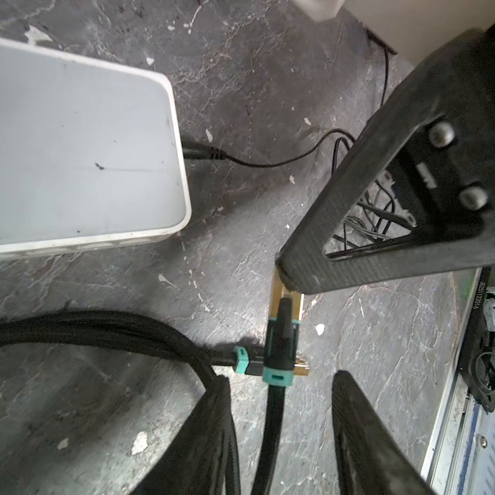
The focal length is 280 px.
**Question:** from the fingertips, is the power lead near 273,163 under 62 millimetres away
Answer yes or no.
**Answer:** no

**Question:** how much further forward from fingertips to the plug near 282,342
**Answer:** 0.011 metres

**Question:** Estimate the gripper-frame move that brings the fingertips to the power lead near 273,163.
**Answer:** left: 0.003 metres; up: 0.044 metres; forward: 0.125 metres

